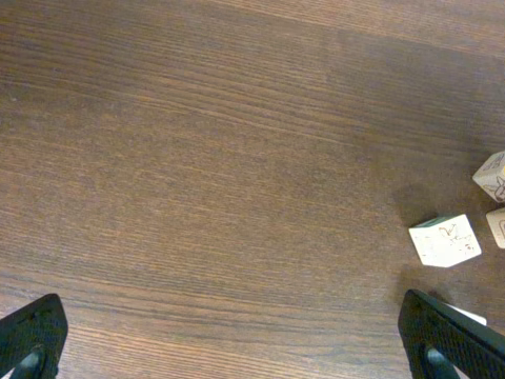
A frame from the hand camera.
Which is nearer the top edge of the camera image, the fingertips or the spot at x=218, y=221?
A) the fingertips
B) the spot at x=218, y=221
B
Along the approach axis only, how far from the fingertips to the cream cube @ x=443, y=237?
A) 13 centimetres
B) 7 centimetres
A
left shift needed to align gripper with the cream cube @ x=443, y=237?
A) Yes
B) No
B
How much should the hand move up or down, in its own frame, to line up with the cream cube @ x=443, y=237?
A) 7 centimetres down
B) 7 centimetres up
A
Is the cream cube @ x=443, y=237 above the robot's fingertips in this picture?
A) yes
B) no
A
